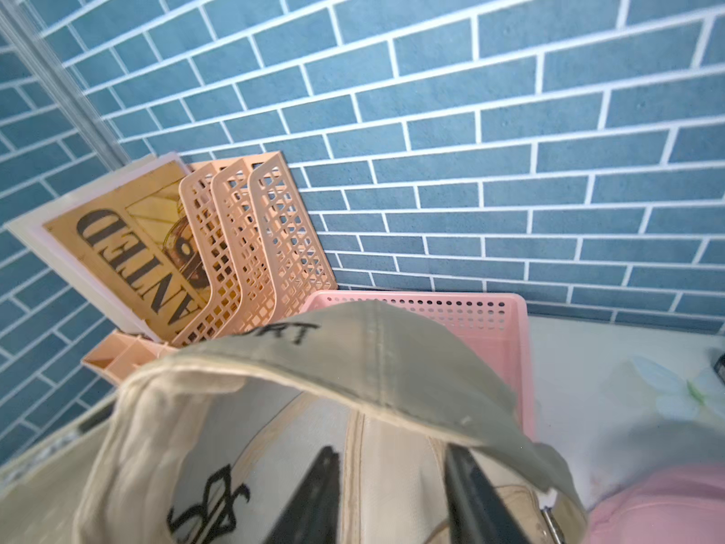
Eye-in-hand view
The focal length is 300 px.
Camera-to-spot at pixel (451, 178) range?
About 42.5cm
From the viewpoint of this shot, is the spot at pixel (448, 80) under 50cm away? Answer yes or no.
Yes
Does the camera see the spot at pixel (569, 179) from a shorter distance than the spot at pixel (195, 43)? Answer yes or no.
Yes
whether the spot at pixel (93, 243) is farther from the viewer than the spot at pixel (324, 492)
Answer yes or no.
Yes
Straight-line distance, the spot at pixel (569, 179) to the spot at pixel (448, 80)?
About 18.3cm
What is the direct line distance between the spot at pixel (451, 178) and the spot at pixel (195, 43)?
About 39.5cm
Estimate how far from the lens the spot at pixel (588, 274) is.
About 41.4cm
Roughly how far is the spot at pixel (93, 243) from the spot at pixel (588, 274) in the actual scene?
About 72.0cm
